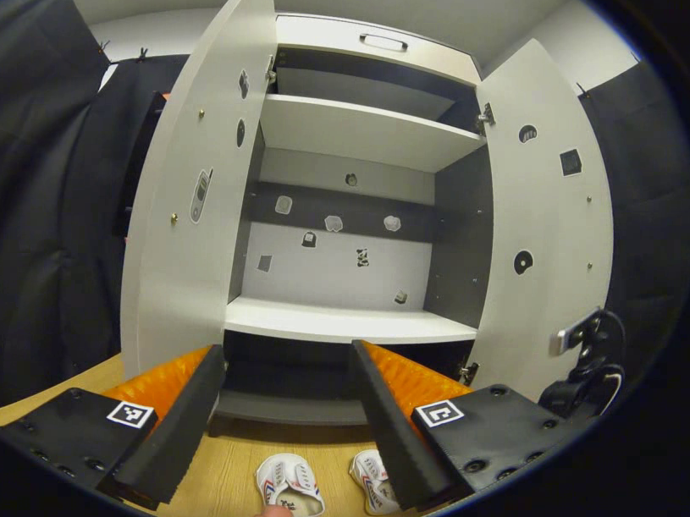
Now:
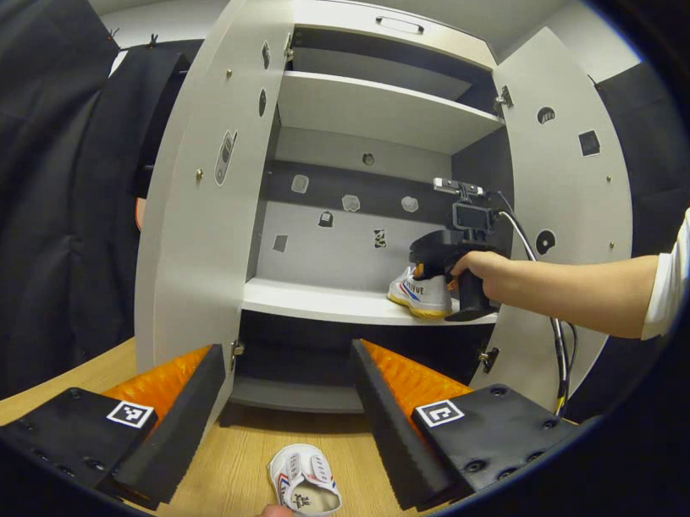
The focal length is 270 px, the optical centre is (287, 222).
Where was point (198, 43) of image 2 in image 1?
[184, 60]
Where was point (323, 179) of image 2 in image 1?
[307, 200]
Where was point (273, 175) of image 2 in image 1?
[257, 197]
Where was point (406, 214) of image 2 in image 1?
[389, 233]
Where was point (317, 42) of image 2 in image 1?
[301, 62]
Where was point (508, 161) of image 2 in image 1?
[488, 180]
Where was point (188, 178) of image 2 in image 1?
[163, 221]
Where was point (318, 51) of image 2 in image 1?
[302, 71]
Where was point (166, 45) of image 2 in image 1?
[155, 59]
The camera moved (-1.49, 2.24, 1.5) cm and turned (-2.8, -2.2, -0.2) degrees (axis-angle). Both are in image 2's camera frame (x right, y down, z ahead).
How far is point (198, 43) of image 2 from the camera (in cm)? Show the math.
Same point in image 1: (184, 60)
Lens distortion: too large to triangulate
Depth by eye ≈ 87.8 cm
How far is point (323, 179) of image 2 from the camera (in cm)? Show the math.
Same point in image 1: (307, 200)
Lens distortion: too large to triangulate
Depth by eye ≈ 63.9 cm
